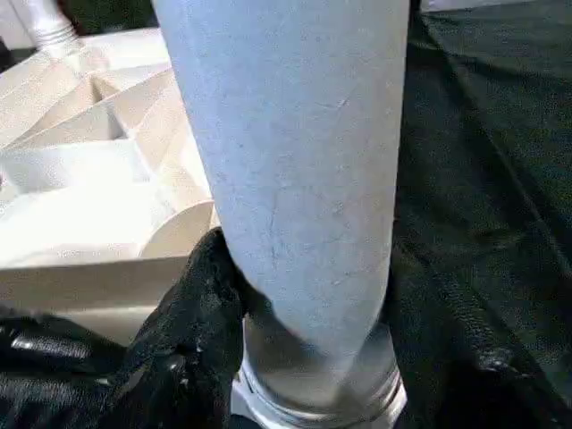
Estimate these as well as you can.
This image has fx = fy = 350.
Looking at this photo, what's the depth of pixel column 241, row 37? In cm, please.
5
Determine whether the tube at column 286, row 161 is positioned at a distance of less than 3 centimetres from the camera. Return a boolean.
False
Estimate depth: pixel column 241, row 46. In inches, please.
2
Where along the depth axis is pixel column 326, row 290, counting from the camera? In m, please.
0.08
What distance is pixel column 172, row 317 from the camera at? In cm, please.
7
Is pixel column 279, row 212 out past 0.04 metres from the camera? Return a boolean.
True
